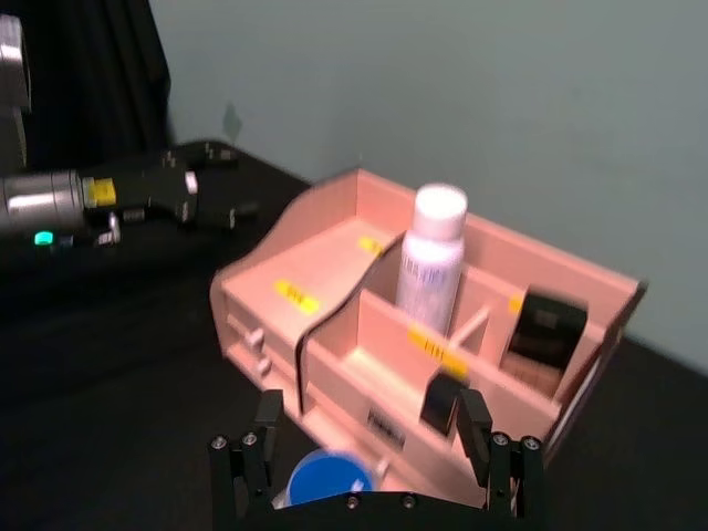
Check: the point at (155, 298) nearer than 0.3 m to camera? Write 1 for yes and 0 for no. 0
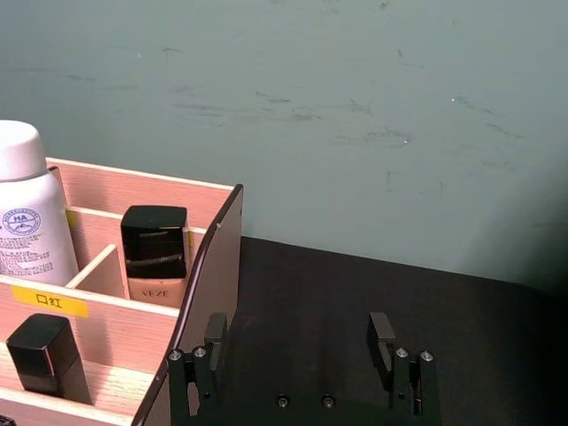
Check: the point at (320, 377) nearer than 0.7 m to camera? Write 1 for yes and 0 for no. 1
